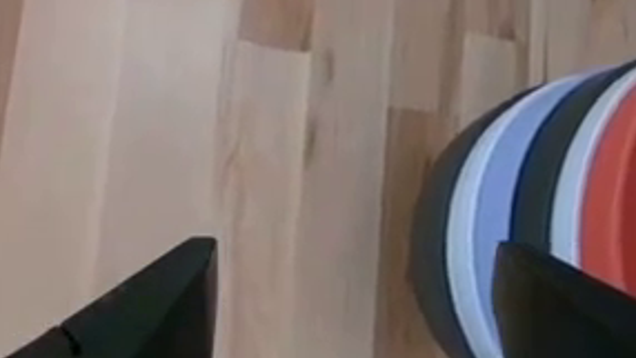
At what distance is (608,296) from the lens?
0.282 feet

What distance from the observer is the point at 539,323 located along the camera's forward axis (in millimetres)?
90

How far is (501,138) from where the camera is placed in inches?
11.18

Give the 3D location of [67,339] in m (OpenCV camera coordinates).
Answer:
(-0.026, 0.016, 0.073)

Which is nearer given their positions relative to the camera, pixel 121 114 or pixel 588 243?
pixel 588 243

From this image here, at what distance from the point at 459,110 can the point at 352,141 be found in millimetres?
67

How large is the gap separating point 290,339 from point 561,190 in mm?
157

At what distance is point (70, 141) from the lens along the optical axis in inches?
12.19

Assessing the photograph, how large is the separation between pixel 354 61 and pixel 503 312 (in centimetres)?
27.6

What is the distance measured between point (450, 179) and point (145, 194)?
13.4 cm

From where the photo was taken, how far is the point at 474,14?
15.73 inches

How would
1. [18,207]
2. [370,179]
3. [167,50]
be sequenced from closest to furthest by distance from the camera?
[18,207], [167,50], [370,179]

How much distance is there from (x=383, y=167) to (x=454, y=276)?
3.74 inches

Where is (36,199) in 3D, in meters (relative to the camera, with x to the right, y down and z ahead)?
(-0.119, 0.008, 0.302)

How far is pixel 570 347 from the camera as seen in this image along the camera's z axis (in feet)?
0.27

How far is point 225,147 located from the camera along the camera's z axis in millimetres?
337

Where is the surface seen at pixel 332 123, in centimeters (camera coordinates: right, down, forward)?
(0.7, -2.8, 36.0)

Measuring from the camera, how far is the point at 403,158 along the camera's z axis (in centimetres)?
37.3

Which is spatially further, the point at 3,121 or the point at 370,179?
the point at 370,179

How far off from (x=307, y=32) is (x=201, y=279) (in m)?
0.28

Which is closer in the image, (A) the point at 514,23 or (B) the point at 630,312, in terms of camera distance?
(B) the point at 630,312

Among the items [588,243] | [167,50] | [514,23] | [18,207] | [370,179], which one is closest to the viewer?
[588,243]

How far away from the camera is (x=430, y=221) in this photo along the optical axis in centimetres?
31.1
